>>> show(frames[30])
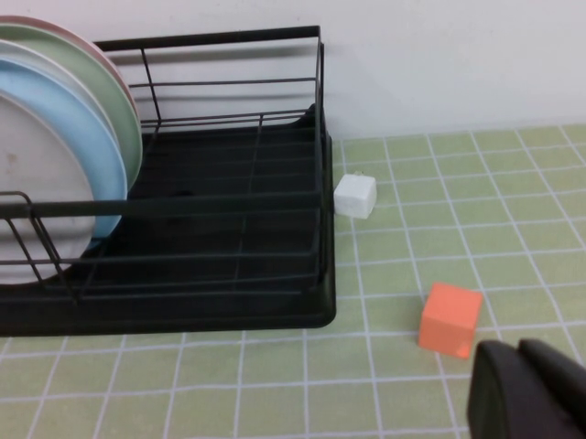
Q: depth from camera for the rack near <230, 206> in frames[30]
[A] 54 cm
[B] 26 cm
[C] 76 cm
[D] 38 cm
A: D
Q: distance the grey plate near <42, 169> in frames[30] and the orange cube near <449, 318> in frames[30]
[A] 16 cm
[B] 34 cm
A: B
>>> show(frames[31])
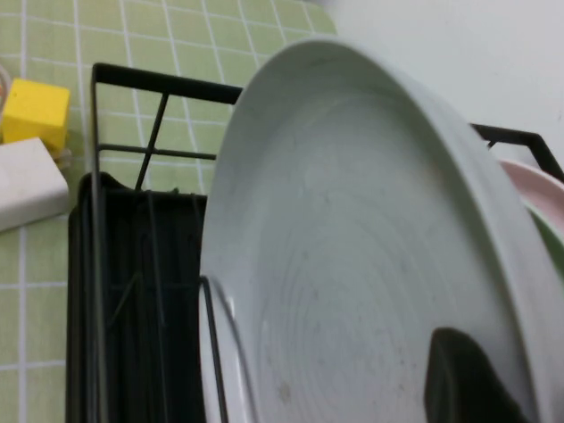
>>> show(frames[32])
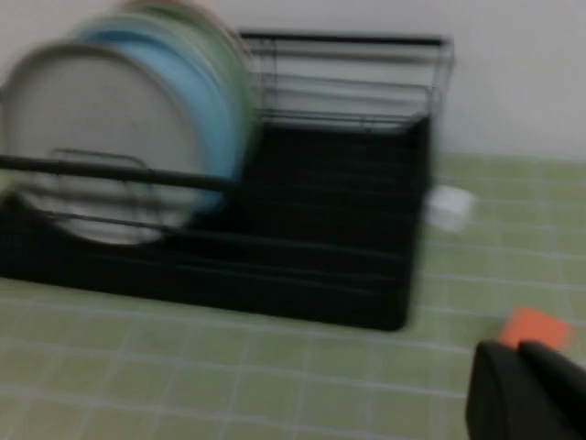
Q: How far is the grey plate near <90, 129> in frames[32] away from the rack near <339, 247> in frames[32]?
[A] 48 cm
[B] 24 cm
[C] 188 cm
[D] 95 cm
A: B
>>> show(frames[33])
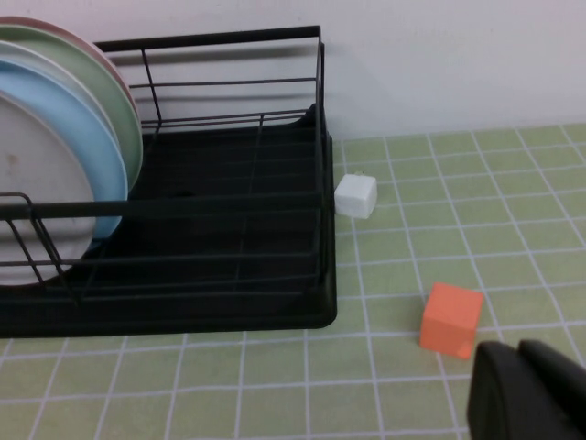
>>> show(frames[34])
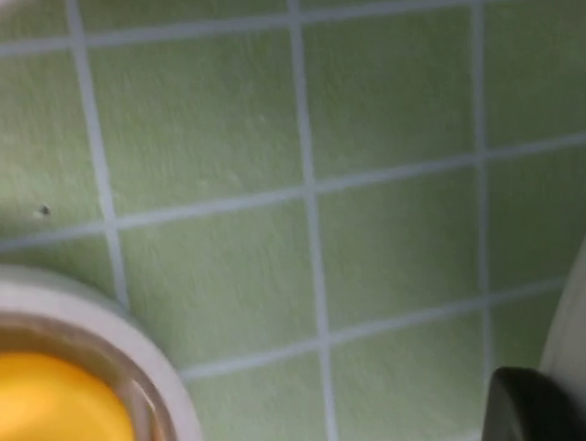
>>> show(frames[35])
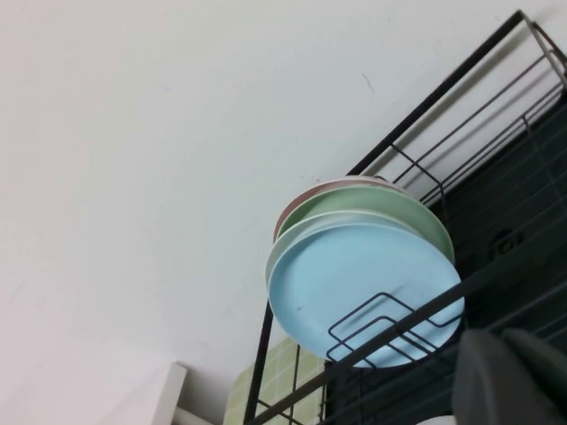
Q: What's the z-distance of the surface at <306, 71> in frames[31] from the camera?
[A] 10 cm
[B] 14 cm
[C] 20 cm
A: C
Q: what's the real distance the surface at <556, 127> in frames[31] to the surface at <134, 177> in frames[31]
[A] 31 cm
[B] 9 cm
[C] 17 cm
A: A
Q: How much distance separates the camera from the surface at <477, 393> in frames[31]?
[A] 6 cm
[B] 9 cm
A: B
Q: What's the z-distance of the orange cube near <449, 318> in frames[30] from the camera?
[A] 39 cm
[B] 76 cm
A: A
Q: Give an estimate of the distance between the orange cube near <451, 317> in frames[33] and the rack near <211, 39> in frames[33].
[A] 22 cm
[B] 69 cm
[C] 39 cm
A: C
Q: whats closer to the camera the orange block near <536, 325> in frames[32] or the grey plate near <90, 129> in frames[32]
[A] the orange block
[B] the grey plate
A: A
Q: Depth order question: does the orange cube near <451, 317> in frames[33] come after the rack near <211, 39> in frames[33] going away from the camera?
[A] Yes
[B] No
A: B
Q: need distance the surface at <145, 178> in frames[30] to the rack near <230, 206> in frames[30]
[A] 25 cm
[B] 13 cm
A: A
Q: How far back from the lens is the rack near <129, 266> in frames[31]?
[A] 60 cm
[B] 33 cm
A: B
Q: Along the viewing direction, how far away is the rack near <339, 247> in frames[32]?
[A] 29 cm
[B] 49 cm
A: B
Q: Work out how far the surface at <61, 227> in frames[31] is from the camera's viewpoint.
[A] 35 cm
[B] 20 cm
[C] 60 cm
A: A
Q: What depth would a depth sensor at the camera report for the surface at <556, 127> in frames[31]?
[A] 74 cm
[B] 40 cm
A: B
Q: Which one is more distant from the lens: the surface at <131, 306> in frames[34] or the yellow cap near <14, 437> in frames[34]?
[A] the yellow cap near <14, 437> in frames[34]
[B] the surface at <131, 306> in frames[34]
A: B
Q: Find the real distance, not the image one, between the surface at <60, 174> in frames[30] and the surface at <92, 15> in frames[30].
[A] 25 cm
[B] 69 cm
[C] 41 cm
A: A
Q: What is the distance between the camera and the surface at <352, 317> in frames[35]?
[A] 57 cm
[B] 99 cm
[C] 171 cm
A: A
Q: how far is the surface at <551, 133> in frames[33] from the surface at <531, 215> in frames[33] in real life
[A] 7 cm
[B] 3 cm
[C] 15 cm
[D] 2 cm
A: C
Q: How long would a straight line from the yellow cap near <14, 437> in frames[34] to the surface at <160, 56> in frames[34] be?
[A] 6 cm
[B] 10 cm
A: B
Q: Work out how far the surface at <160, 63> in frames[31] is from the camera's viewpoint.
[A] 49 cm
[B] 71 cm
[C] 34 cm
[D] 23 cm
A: A
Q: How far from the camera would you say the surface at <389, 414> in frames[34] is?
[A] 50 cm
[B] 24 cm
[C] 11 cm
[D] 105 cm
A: B
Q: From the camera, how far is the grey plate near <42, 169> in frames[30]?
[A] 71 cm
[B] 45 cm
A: B
